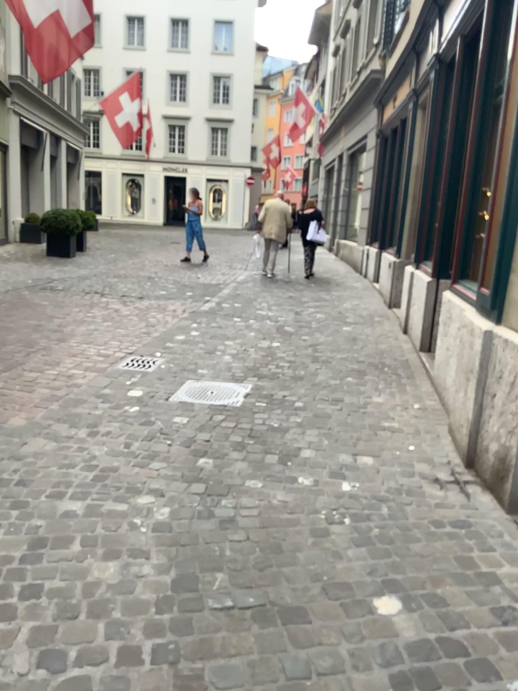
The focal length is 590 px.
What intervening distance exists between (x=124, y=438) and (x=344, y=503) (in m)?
1.34

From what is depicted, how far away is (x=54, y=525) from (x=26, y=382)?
79.2 inches

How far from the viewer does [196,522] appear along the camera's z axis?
2.54 metres

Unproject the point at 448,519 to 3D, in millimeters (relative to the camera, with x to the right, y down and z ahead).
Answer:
(852, 785, 2666)

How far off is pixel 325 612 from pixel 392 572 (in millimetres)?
364

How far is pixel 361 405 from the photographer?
4.15 m

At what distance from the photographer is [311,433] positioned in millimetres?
3634

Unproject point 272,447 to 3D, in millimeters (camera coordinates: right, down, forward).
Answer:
(76, 586, 3398)

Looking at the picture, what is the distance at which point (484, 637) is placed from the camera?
1.93m

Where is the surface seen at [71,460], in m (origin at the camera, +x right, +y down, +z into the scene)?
(-0.98, 0.61, 3.09)

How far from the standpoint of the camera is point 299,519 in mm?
2617

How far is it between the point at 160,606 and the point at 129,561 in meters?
0.29

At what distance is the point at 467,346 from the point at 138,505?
1.93 meters

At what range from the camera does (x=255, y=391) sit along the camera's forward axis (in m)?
4.38

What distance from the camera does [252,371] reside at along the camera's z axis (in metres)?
4.87

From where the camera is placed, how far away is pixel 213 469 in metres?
3.07

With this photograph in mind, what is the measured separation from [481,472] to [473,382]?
465 millimetres

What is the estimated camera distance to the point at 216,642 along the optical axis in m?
1.88
